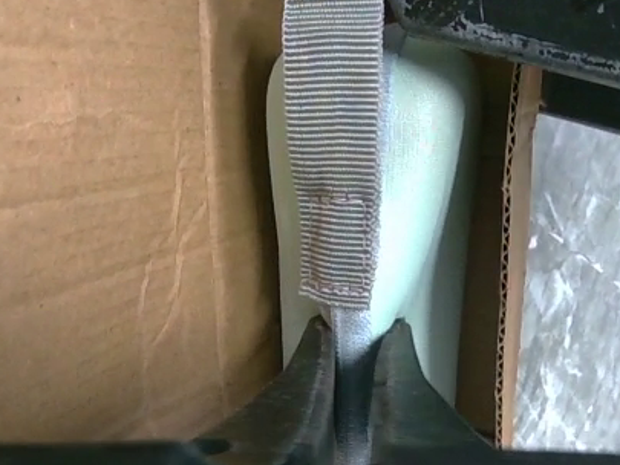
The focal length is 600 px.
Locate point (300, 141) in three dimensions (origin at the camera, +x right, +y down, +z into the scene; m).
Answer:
(-0.002, -0.018, 0.124)

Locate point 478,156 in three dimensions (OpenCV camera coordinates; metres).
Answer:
(0.042, -0.019, 0.148)

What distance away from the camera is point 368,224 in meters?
0.121

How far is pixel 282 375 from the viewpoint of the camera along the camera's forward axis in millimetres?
104

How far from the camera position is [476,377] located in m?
0.158

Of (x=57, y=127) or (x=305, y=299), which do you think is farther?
(x=305, y=299)

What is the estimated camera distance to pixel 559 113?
17.4 centimetres

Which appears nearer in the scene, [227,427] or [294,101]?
[227,427]

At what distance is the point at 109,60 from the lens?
122 mm

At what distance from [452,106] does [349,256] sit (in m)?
0.042

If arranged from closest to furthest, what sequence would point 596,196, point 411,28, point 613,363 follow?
point 411,28
point 596,196
point 613,363

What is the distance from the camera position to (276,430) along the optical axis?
0.261 ft

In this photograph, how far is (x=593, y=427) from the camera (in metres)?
0.322

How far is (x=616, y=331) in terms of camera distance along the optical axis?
31.5cm

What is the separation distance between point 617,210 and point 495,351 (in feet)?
0.606

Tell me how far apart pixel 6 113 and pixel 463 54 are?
95 millimetres

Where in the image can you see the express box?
(51, 155)
